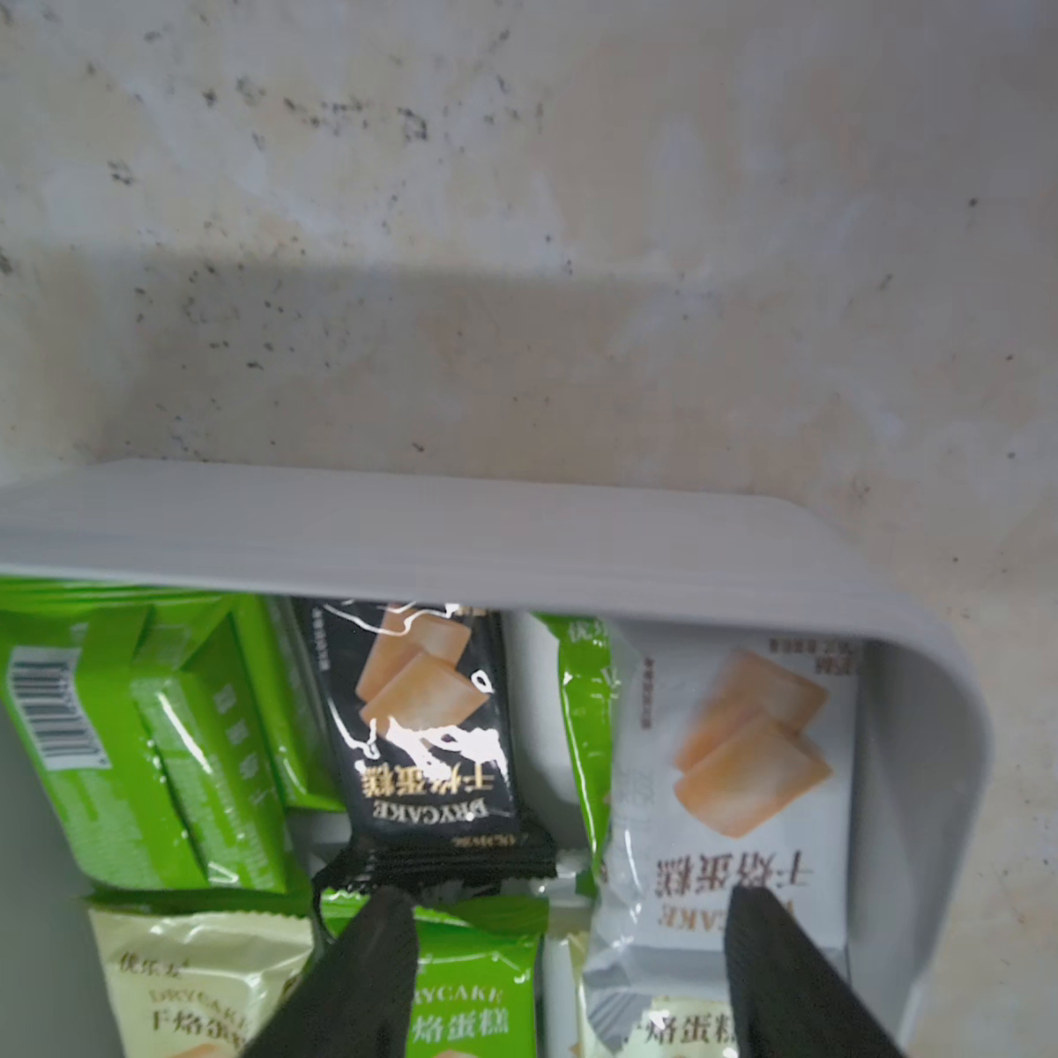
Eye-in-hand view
<question>How long is the green packet at pixel (123, 689) physically in cm? Digits only.</question>
<answer>6.1</answer>
<question>In this picture, how far from the camera is the green packet at pixel (123, 689) in cm? Digits only.</question>
<answer>11.6</answer>
<question>Work out how far the dark packet at pixel (406, 659) is from the camera's viewpoint. (in cm) Digits only.</question>
<answer>12.5</answer>
